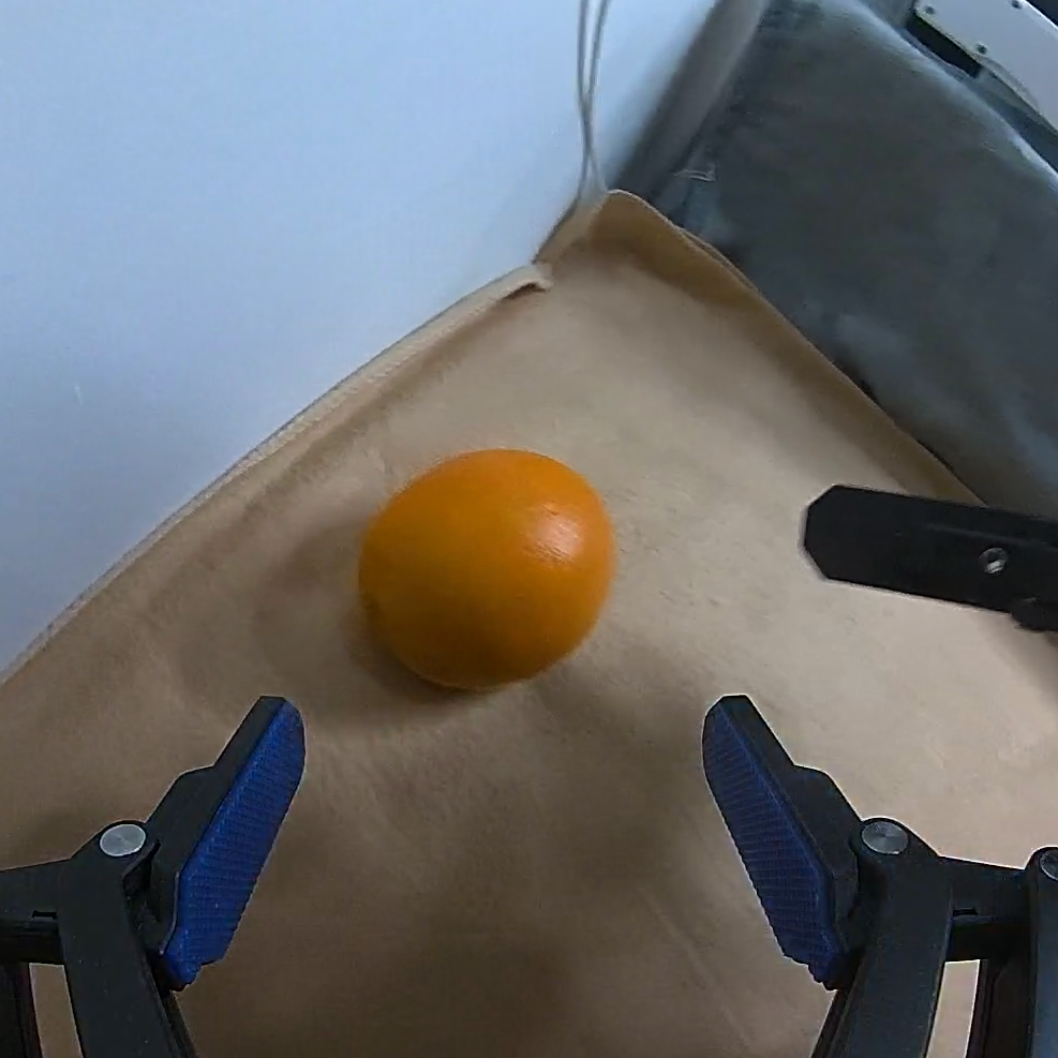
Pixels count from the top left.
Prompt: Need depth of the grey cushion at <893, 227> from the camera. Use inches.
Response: Approx. 10.4 in.

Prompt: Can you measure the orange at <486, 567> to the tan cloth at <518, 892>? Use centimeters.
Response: Approx. 9.1 cm.

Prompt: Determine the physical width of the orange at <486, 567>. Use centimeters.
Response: Approx. 6.8 cm.

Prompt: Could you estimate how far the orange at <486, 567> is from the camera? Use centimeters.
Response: Approx. 15.0 cm.

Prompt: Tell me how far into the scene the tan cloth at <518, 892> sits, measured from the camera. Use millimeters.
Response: Approx. 159 mm.

